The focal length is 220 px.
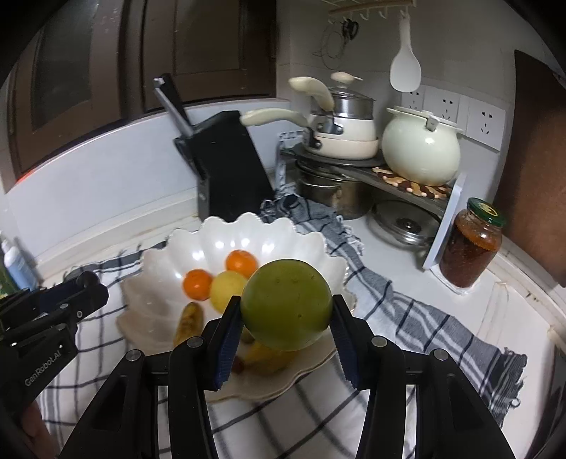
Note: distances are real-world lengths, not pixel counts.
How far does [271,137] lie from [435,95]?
0.397 meters

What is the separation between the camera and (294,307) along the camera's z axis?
0.093 meters

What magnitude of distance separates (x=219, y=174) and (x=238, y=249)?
5.72 inches

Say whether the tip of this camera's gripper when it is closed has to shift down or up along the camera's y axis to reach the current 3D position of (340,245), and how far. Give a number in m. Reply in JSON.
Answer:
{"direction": "up", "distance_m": 0.031}

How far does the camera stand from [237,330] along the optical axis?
9.7 centimetres

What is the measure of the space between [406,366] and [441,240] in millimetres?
297

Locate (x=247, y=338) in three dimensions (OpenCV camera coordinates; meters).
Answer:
(-0.044, 0.110, 0.232)

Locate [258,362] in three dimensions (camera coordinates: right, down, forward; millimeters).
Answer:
(-27, 114, 184)

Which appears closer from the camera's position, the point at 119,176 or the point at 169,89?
the point at 169,89

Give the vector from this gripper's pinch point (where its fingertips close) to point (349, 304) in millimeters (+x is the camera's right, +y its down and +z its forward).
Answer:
(64, 27, 83)

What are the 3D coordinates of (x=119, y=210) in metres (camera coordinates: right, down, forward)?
(-0.379, -0.072, 0.385)

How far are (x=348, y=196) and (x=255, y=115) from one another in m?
0.244

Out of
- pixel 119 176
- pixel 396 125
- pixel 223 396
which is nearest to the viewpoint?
pixel 223 396

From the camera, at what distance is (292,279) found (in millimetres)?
99

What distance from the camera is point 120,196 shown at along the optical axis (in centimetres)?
37.3

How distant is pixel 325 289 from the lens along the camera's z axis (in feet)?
0.339

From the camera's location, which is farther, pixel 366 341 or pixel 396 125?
pixel 396 125

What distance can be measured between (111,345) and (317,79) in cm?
72.1

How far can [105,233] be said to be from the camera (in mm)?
370

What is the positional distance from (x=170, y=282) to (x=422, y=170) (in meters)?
0.442

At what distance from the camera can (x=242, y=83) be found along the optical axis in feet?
1.486

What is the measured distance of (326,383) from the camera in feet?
0.666

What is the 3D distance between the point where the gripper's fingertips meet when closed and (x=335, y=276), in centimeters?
14.9

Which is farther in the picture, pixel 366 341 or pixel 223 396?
pixel 223 396

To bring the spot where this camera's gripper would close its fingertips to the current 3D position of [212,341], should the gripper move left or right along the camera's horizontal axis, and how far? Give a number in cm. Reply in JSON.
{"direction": "left", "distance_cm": 2.9}

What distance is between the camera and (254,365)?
18.6 cm

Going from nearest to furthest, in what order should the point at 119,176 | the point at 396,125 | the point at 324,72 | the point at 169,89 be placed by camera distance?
the point at 169,89 → the point at 396,125 → the point at 119,176 → the point at 324,72
